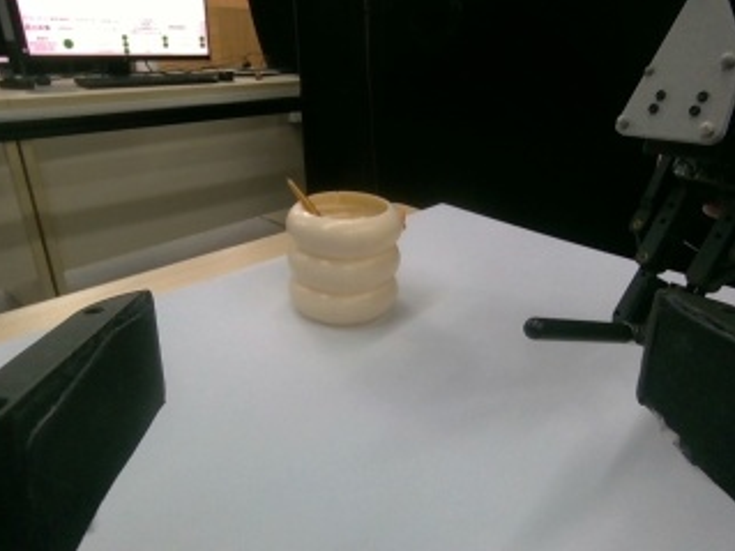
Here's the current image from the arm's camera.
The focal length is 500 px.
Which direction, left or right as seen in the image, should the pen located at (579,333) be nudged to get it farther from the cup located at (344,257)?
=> right
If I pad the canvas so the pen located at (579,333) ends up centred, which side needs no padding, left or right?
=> left
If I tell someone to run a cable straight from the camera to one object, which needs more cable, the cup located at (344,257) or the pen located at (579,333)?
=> the cup
